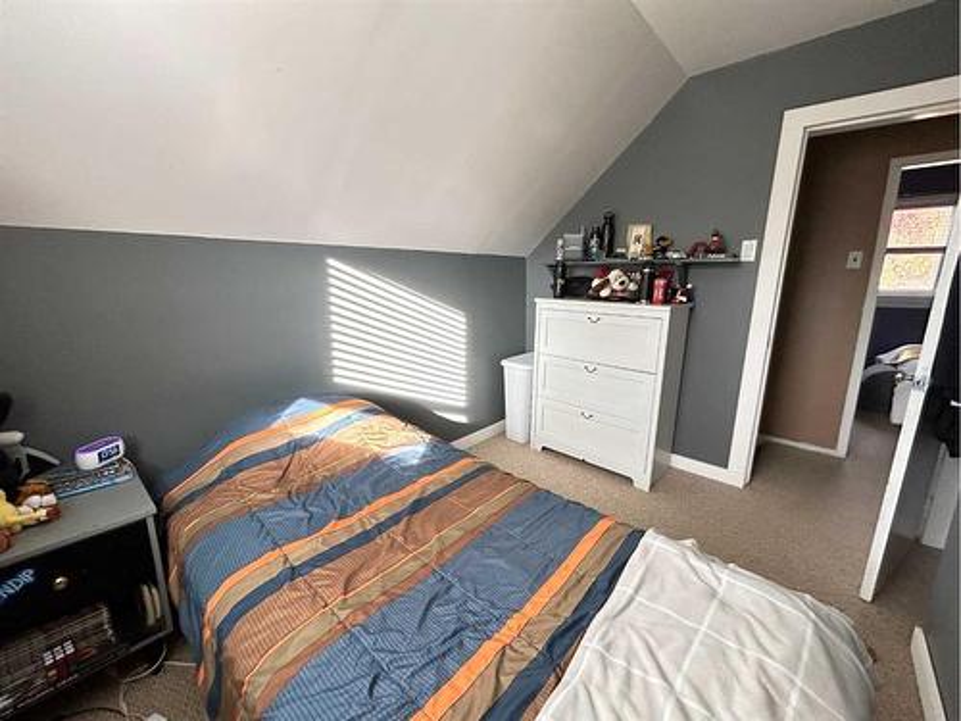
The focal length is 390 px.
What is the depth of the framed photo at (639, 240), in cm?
258.4
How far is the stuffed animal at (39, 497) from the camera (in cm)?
119.5
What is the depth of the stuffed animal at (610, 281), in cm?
257.4
